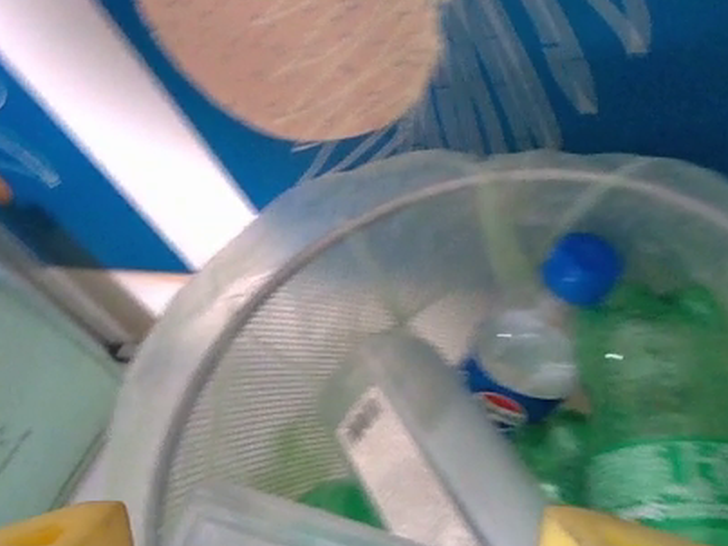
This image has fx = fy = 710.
To be placed on the green bottle at (678, 465), does the blue cap at (580, 270) have to go down or up in the frame?
=> down
State which way the blue cap at (580, 270) must move sideways for it to be horizontally centred in the photo.
=> left
In the camera image, which side of the hand is the green bottle at (678, 465) on: right or left?
=> right
For the blue-capped bottle at (521, 357), the stationary target, which direction must the green bottle at (678, 465) be moved horizontally in the image?
=> left
